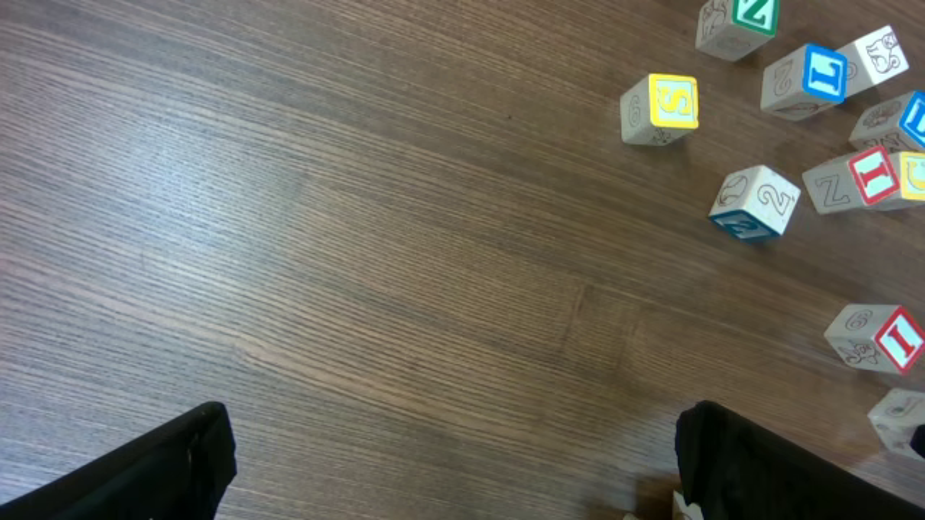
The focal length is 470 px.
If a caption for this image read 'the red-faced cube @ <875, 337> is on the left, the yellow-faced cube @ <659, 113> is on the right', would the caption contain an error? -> Yes.
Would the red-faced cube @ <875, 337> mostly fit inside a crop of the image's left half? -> No.
